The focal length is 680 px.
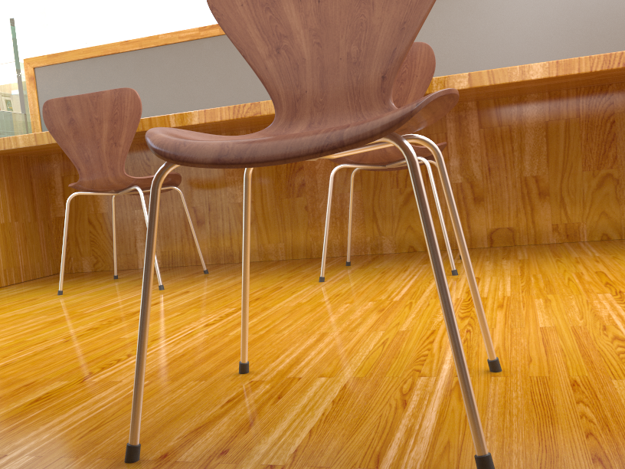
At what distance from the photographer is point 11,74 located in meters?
6.17

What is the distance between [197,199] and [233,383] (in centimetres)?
193

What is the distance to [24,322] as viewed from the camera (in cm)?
188

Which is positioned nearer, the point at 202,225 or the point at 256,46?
the point at 256,46

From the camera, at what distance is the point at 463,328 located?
133 centimetres

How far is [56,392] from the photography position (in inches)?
44.3

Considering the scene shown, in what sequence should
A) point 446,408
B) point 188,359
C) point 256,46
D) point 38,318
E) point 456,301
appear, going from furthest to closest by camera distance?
1. point 38,318
2. point 456,301
3. point 188,359
4. point 256,46
5. point 446,408

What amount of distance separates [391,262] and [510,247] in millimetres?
480

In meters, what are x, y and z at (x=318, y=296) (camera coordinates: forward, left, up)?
(1.86, -0.02, -0.17)

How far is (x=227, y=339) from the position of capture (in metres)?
1.42

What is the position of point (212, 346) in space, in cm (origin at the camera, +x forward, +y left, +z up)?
(136, 20, -23)

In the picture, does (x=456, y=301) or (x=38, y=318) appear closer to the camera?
(x=456, y=301)

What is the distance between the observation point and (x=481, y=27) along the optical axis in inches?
102

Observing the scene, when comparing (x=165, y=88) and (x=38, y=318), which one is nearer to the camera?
(x=38, y=318)

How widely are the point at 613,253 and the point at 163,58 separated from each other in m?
1.98

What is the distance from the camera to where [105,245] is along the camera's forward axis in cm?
309

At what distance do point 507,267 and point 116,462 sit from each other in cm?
153

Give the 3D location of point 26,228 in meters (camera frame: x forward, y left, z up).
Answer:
(2.99, 1.27, 0.03)

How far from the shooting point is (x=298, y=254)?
2838 millimetres

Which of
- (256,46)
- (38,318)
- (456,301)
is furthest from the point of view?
(38,318)

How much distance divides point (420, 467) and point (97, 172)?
6.23 feet

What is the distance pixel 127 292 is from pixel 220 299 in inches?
19.5

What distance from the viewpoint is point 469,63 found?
2.62 m
